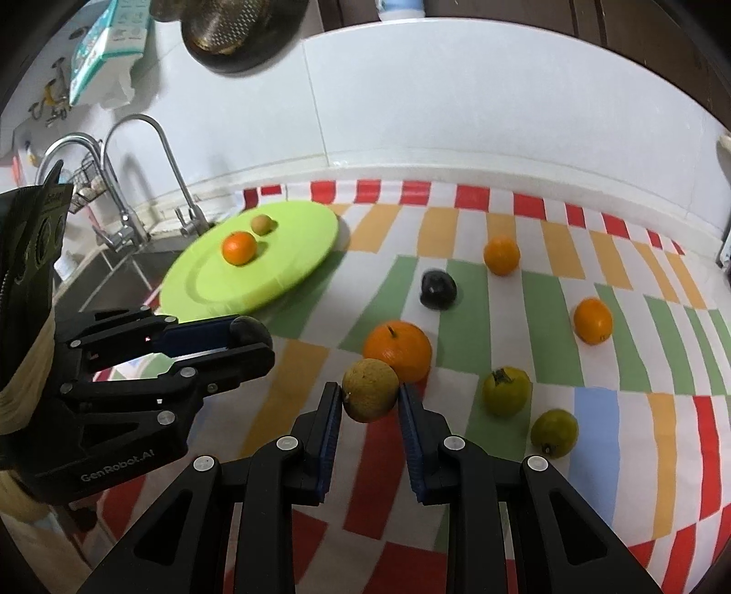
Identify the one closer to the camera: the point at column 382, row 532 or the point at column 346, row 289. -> The point at column 382, row 532
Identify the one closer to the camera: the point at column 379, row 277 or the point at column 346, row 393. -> The point at column 346, row 393
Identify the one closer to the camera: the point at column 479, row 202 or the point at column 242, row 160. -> The point at column 479, row 202
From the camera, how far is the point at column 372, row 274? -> 24.6 centimetres
